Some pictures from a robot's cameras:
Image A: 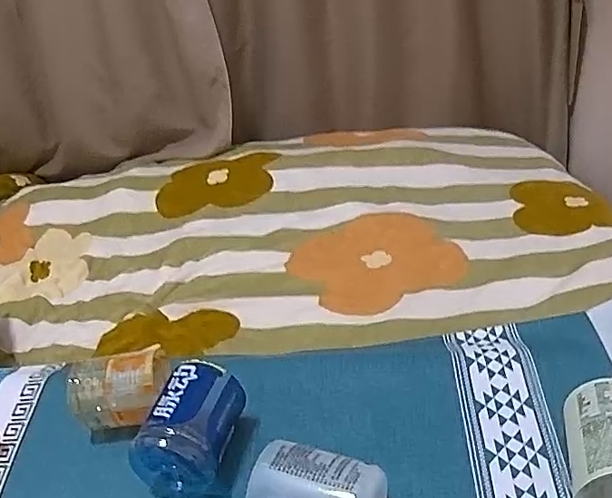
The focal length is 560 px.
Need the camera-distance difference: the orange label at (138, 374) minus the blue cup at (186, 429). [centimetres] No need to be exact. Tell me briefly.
Roughly 6 cm farther from the camera.
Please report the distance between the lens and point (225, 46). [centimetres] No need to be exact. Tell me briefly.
That's 139 cm.
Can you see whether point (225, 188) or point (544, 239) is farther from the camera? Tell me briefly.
Point (225, 188) is farther.
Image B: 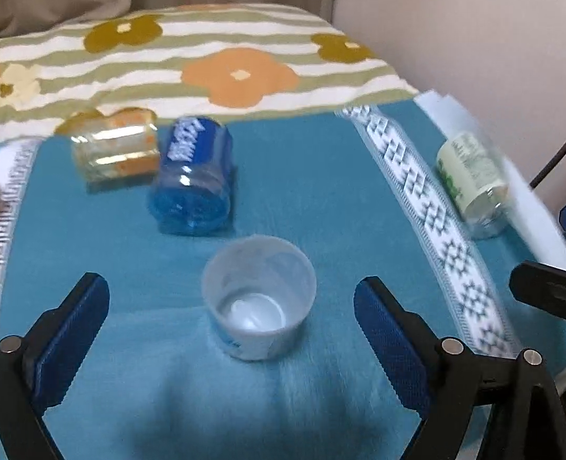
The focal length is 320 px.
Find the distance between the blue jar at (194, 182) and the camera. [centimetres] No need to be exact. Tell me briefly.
Depth: 23 cm.
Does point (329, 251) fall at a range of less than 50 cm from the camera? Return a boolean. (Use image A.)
false
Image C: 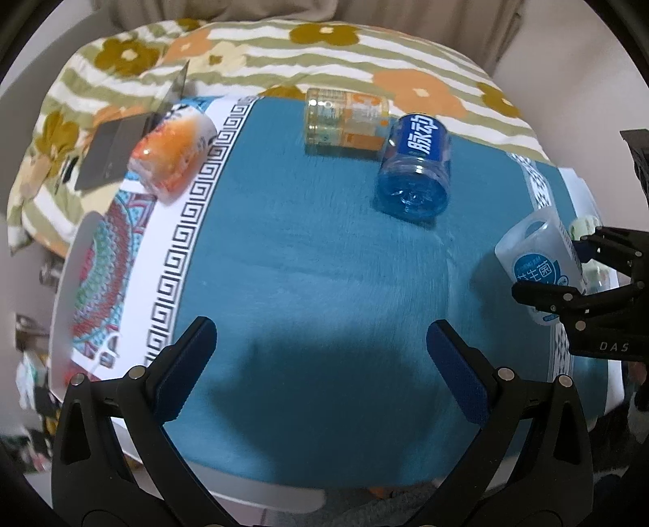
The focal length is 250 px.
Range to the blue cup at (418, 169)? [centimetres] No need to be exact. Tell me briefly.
I'd say 17 cm.
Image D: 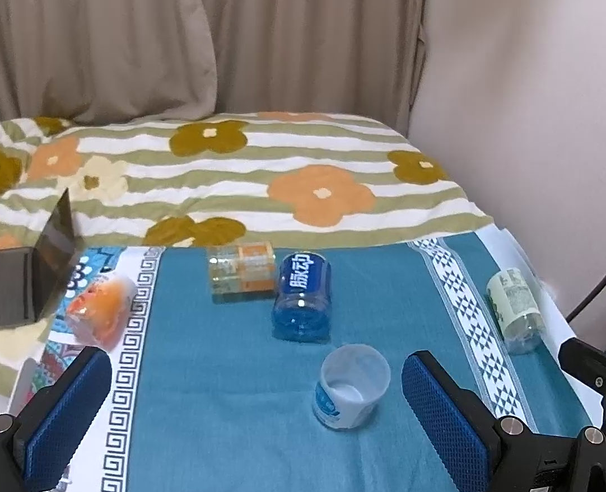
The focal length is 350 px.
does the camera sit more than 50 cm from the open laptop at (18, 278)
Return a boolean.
true
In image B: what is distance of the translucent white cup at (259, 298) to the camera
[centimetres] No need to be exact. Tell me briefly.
Its depth is about 24 cm.
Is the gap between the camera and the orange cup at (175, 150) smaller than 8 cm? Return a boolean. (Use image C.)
false
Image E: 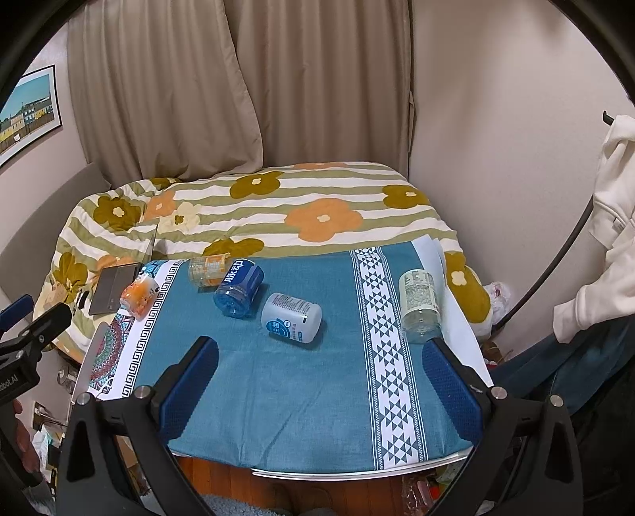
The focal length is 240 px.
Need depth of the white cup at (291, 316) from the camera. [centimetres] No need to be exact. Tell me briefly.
It's about 34 cm away.
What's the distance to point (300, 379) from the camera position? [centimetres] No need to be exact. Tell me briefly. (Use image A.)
47 cm from the camera.
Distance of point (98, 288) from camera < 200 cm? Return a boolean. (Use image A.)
true
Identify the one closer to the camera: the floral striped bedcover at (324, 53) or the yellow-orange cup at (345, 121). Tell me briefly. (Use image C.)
The yellow-orange cup is closer.
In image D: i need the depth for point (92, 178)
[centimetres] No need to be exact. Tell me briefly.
I'd say 92 cm.
